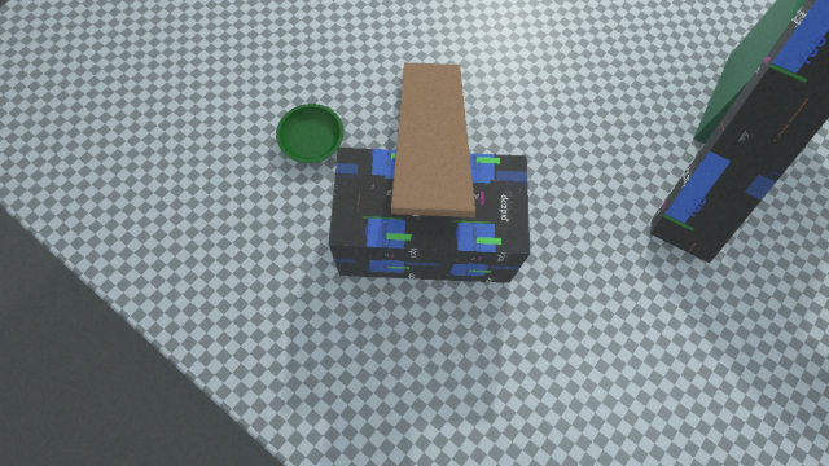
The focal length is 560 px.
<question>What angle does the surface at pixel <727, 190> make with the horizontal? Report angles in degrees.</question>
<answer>Approximately 52°.</answer>
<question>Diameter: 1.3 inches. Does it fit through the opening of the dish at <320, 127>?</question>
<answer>Yes.</answer>
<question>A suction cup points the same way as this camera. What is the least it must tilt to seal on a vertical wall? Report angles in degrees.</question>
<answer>Approximately 70°.</answer>
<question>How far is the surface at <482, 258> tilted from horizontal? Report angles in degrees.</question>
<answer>Approximately 89°.</answer>
